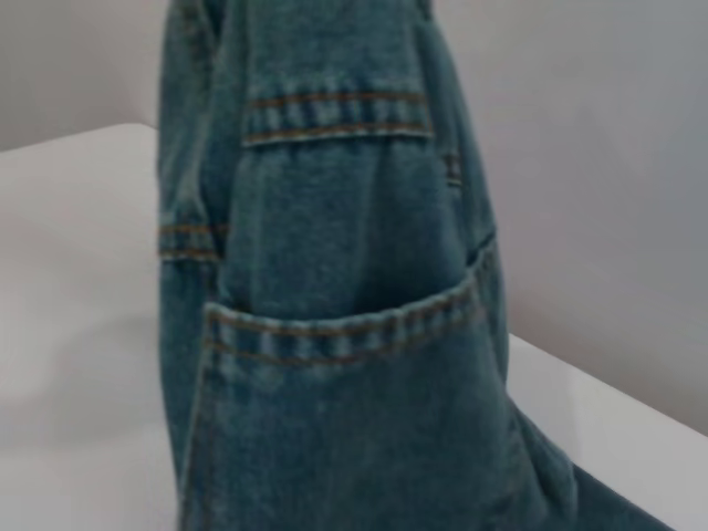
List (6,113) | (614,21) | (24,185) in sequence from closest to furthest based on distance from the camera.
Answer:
1. (614,21)
2. (24,185)
3. (6,113)

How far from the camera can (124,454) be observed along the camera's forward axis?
0.326 metres

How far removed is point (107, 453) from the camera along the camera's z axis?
327 millimetres

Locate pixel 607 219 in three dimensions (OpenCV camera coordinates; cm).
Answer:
(12.9, -2.5, 35.3)

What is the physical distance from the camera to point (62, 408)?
0.353 meters

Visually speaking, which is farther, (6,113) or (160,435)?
(6,113)

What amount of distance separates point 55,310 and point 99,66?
1.358 ft

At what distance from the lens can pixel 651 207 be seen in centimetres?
33.3

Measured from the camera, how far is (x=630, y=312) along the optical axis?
14.38 inches

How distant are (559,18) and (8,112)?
81.6cm

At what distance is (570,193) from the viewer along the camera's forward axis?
364 millimetres

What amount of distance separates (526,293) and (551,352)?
0.040m

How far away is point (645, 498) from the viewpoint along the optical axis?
29.9cm

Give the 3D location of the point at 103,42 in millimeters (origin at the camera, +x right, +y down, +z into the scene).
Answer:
(-276, -241, 724)

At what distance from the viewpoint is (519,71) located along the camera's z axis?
359mm

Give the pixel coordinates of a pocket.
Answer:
(344, 366)

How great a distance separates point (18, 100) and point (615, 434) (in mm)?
851

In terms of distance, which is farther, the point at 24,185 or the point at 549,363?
the point at 24,185
